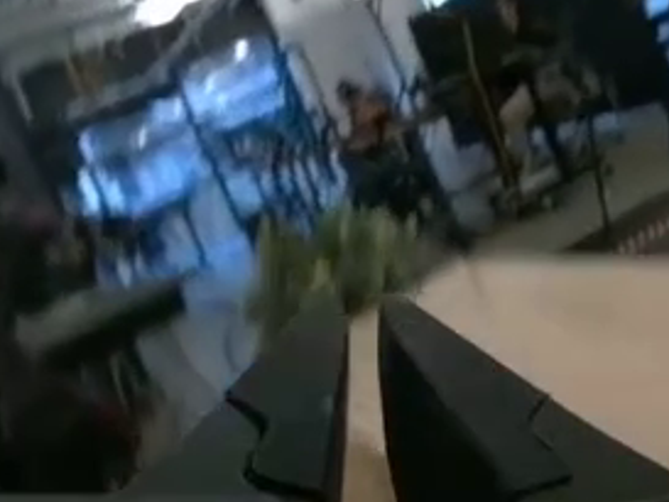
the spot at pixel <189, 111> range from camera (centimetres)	408
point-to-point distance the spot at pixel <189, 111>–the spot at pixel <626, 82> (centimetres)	229
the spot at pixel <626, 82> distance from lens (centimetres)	419
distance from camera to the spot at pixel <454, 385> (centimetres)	8
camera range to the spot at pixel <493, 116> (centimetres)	419
